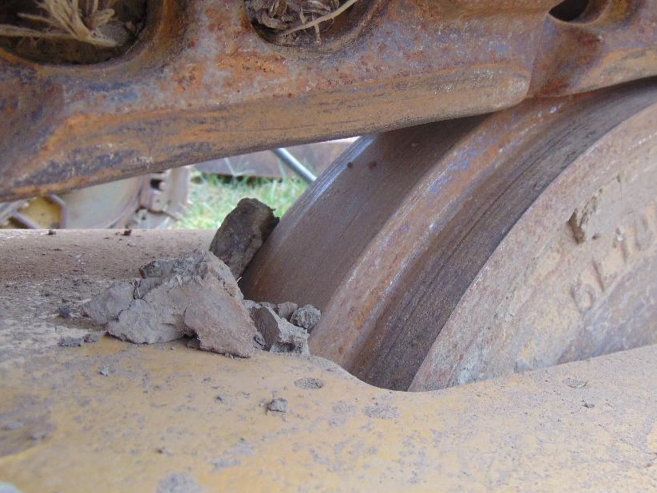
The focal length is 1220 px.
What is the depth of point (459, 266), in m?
0.634
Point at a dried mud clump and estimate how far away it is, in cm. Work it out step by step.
Position in the image: (180, 305)
Edge pixels: (94, 299), (247, 312)
Apparent size = √((247 - 94)² + (312 - 299)²) = 154 px
Real size ≈ 7.5 cm
Depth = focal length × real size / apparent size = 1220 × 7.5 / 154 = 59.4 cm
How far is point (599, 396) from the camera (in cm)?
60.4
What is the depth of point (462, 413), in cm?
58.2
